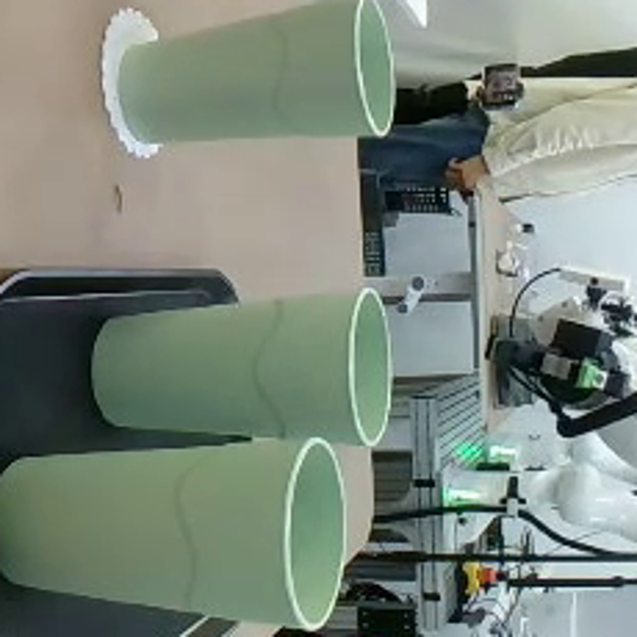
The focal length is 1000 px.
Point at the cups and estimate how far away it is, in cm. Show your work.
Location: (236, 369)
Endpoints: (92, 366), (391, 366)
Span in the image = 391 - 92 = 299 px
Real span ≈ 16.8 cm
Distance from the camera = focal length × real span / span in the image = 1000 × 16.8 / 299 = 56.2 cm
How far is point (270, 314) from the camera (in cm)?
53.1
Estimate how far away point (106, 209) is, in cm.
60.6
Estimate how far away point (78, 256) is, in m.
0.571
